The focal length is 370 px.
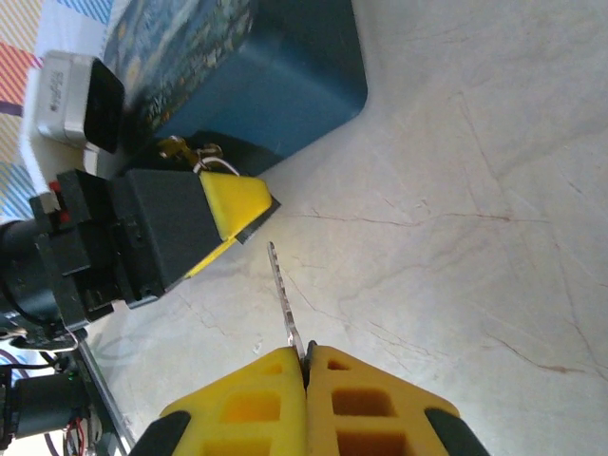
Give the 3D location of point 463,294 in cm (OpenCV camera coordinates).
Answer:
(6.5, 2.6, 14.9)

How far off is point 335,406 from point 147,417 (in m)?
0.322

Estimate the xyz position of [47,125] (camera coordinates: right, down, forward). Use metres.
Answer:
(-0.119, -0.049, 0.174)

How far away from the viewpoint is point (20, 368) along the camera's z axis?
1.392ft

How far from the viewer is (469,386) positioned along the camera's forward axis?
0.143 metres

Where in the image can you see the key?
[283,300]

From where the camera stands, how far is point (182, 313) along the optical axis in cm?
30.4

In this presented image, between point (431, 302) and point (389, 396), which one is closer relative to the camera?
point (389, 396)

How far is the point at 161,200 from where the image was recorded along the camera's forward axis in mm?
175

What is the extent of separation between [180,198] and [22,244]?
0.250ft

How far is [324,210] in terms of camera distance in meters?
0.206

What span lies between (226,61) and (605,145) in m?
0.133

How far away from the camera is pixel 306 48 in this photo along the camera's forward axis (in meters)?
0.146

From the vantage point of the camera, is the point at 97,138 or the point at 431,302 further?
the point at 97,138

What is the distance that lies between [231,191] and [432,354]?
11.9 cm

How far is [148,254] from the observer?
17.6 centimetres

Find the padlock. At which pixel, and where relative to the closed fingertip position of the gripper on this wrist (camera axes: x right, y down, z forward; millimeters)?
(211, 164), offset (-48, -69, 103)

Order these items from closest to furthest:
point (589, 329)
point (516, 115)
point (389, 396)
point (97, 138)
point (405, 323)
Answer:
point (389, 396) → point (589, 329) → point (516, 115) → point (405, 323) → point (97, 138)

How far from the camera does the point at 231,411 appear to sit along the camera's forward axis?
70 millimetres
